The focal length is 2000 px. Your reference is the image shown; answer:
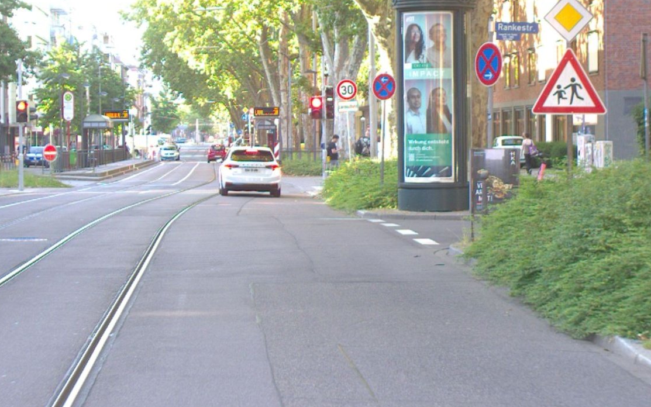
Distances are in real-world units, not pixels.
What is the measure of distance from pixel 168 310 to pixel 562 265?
3.52m

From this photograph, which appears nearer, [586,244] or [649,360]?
[649,360]

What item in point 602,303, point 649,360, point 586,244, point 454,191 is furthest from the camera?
point 454,191

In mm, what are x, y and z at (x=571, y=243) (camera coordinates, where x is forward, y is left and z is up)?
(17416, -2123, -346)

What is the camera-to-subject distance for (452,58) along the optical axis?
131 feet

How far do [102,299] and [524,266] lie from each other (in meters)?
4.24

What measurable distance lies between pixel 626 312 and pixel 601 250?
154 cm

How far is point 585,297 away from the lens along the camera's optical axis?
16887 mm

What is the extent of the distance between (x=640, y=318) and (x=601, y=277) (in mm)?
1145

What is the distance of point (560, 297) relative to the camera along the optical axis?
17701 mm

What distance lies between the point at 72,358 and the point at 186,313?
12.3 feet

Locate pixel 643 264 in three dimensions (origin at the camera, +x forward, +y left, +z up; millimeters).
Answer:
(15977, -2520, -481)

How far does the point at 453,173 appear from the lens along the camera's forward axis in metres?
40.0

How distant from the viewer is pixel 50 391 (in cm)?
1202

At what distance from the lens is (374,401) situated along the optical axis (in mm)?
11928

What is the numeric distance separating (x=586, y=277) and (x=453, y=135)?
23124mm

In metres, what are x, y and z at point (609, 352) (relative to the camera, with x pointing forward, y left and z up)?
(15.30, -2.15, -1.12)

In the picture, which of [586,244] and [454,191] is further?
[454,191]

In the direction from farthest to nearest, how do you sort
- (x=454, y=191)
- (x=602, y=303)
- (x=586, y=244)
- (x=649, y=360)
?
(x=454, y=191) > (x=586, y=244) > (x=602, y=303) > (x=649, y=360)

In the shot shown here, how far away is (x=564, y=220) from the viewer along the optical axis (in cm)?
1999

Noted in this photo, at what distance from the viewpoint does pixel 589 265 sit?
57.2 feet

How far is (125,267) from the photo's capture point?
23771 mm
